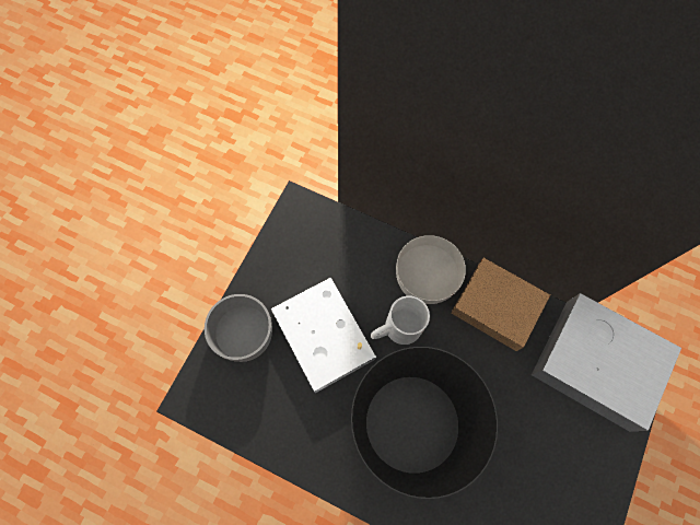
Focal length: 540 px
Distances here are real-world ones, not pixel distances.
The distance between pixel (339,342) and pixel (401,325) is 12.6 centimeters.
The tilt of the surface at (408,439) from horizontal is 0 deg.
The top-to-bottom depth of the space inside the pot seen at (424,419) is 14.2 centimeters.
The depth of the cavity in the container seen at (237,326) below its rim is 5.4 centimeters.
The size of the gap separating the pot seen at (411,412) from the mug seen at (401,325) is 3.7 centimeters.
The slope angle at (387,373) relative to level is 77 deg.
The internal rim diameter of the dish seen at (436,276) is 12.5 centimeters.
